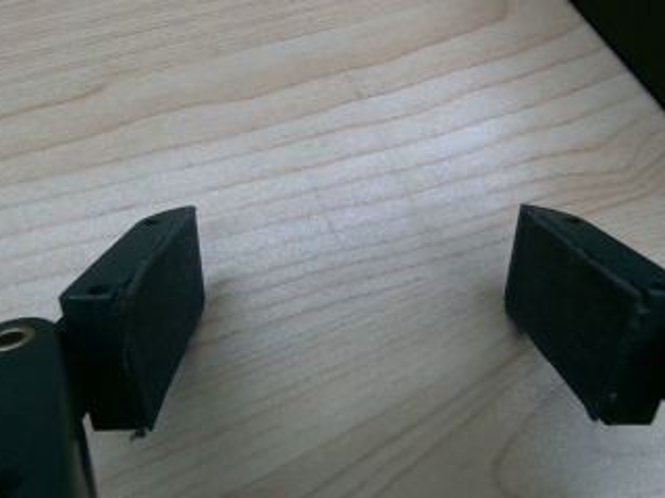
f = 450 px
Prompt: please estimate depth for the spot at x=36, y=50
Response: The camera is 0.135 meters from the spot at x=36, y=50.

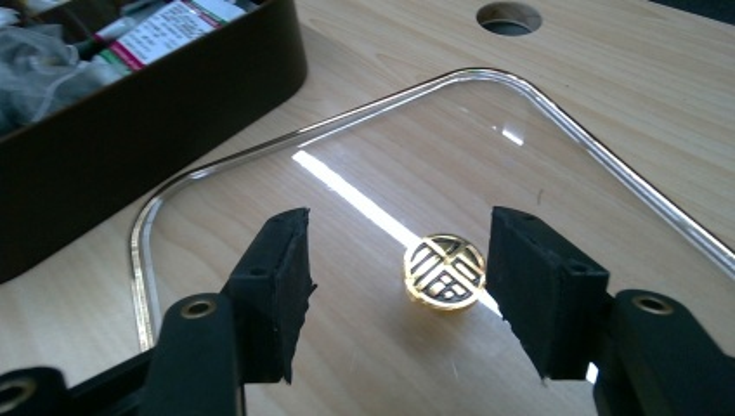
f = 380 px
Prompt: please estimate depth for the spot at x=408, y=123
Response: The camera is 0.234 meters from the spot at x=408, y=123.

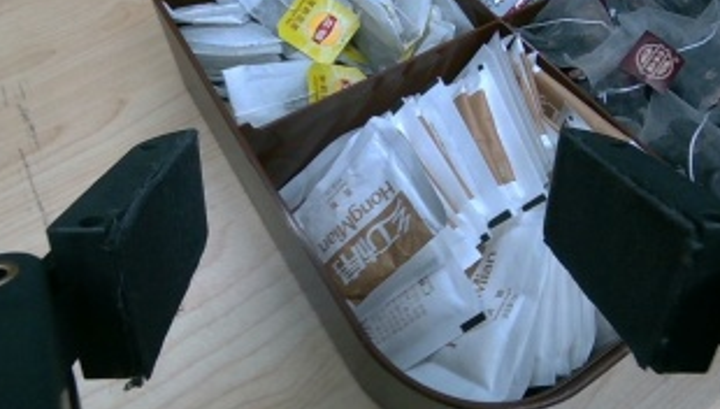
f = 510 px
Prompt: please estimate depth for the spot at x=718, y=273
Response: The camera is 0.072 meters from the spot at x=718, y=273.

